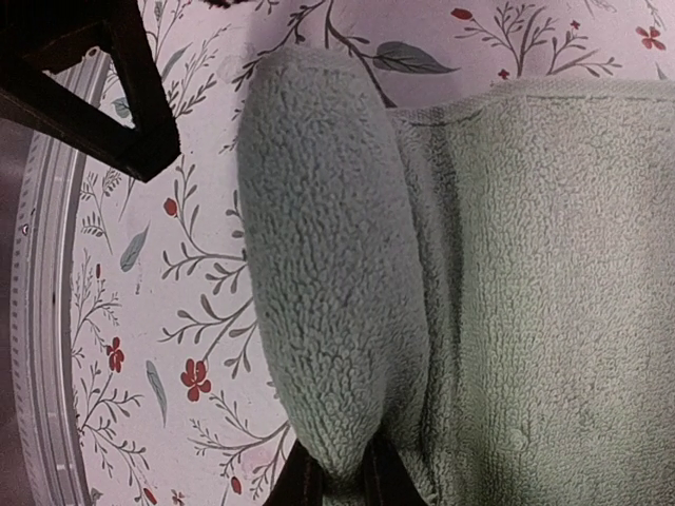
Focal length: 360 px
(1) Give the sideways, vertical and forward/back distances from the fingertips to the roll at (x=328, y=265). Measure in cm.
Solution: 0.3 cm left; 5.4 cm up; 0.2 cm forward
